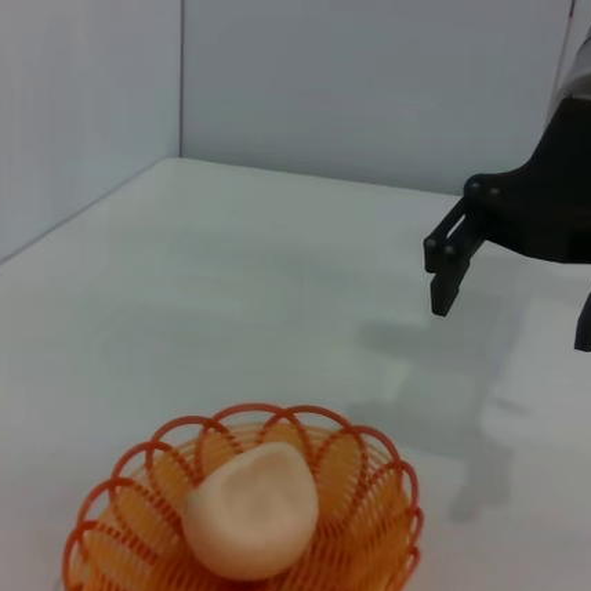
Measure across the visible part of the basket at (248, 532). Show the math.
True size: about 14.1 cm
Opposite edges: (70, 535), (420, 531)
Apparent size = sqrt((420 - 70)^2 + (535 - 531)^2) = 350 px
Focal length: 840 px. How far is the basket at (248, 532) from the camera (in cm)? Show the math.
Depth = focal length * true size / apparent size = 840 * 14.1 / 350 = 33.8 cm
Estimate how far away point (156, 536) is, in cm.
36.4
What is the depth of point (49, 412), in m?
0.483
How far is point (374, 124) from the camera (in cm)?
83.8
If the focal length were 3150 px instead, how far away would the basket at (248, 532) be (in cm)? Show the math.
Depth = focal length * true size / apparent size = 3150 * 14.1 / 350 = 126.9 cm
